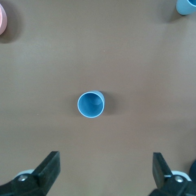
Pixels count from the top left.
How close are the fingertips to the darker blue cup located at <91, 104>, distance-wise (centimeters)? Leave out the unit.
40.8

